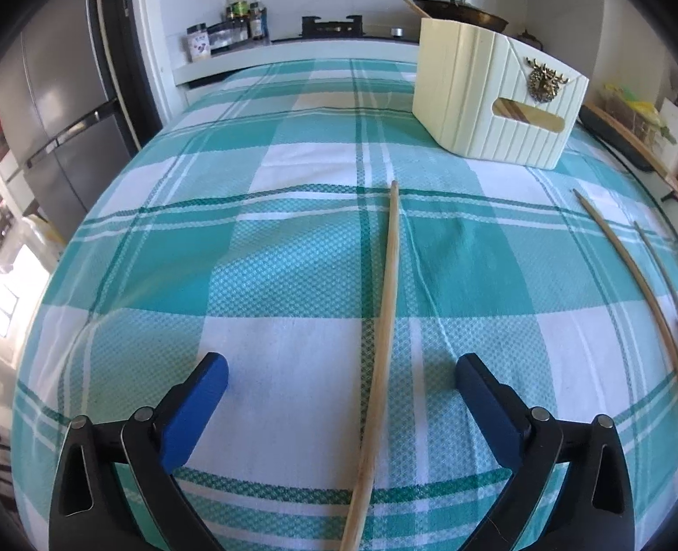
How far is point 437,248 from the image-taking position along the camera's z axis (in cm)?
14.8

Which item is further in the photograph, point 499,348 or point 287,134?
point 287,134

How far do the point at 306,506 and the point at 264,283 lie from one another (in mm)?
106

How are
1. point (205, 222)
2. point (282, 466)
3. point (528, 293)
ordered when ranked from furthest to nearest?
point (205, 222) → point (528, 293) → point (282, 466)

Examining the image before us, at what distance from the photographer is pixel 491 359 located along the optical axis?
0.109m

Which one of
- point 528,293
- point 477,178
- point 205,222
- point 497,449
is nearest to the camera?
point 497,449

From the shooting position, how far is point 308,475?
8.3cm

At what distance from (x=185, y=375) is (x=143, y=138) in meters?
0.759

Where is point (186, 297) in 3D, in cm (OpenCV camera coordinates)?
(-8.2, 1.2, 12.9)

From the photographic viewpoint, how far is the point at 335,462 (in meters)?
0.086

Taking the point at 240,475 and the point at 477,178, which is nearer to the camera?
the point at 240,475

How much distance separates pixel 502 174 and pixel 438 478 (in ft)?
0.776

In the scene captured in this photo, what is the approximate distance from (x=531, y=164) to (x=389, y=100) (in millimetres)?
198

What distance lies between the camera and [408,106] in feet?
0.947

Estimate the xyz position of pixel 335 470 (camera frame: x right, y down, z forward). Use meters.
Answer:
(-0.001, 0.075, 0.084)

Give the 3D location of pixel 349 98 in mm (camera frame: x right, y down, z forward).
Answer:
(14, -231, 300)

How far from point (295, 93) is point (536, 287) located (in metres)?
0.379

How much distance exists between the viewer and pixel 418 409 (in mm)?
98

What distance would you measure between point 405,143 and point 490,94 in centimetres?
9.3

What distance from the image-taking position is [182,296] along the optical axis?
129mm

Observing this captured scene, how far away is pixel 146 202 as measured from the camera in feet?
0.600

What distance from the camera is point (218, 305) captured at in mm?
127

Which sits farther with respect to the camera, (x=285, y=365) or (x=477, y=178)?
(x=477, y=178)
